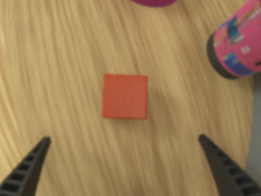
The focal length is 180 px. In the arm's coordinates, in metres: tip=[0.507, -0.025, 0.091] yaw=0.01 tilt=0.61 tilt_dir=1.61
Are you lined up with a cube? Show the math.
Cube: pixel (124, 96)
Where the gripper would land, going straight down: (125, 136)
Error right in the picture ≈ -0.001 m
Error up in the picture ≈ 0.029 m
Picture right, in the arm's axes = (cos(yaw), sin(yaw)) = (cos(0.01), sin(0.01)) = (1.000, 0.010)
Picture up, in the arm's axes = (-sin(yaw), cos(yaw)) = (-0.010, 1.000)
Move = error right × picture right + error up × picture up = -0.001 × (1.000, 0.010) + 0.029 × (-0.010, 1.000) = (-0.001, 0.029) m
Target = tip + move = (0.507, -0.025) + (-0.001, 0.029) = (0.506, 0.004) m
Distance to move = √((-0.001)² + 0.029²) = 0.029 m
Lined up (within 0.02 m)? 0.029 ≥ 0.02, so no
